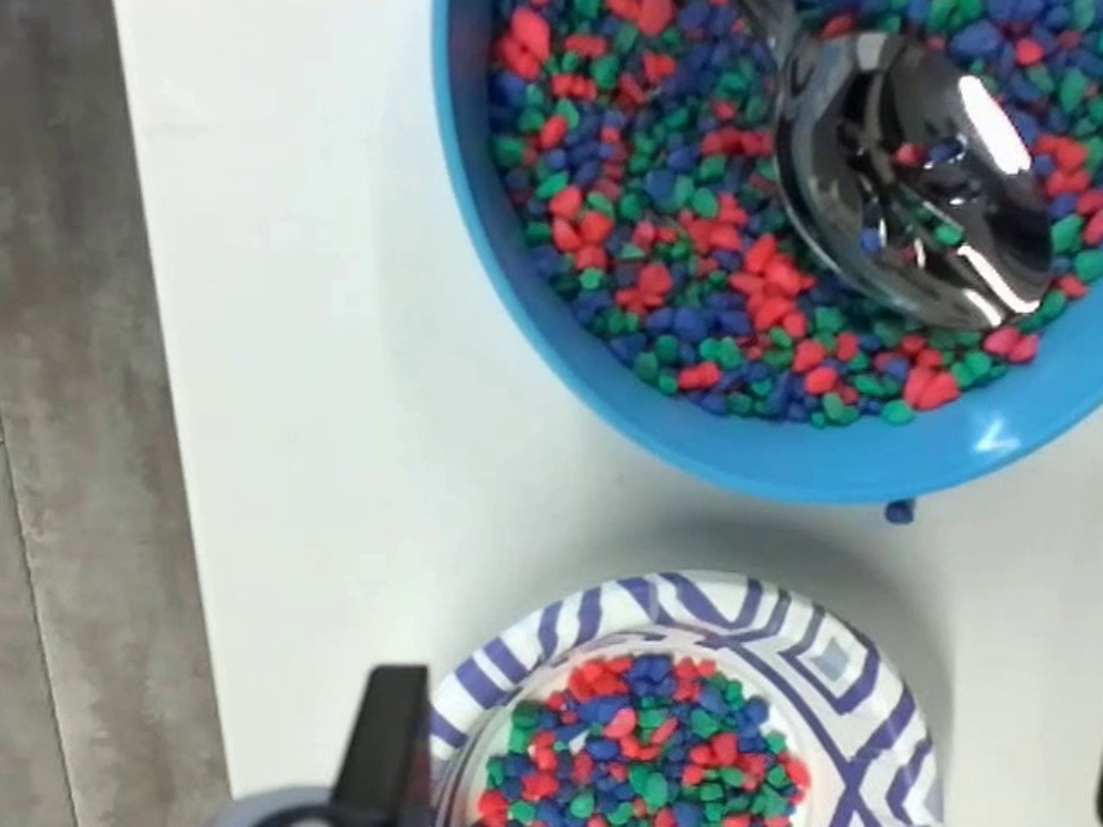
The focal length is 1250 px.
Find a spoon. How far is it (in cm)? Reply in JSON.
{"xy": [915, 176], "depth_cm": 27.9}
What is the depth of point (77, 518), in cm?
114.1
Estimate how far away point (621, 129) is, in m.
0.274
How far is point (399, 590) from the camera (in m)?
0.321
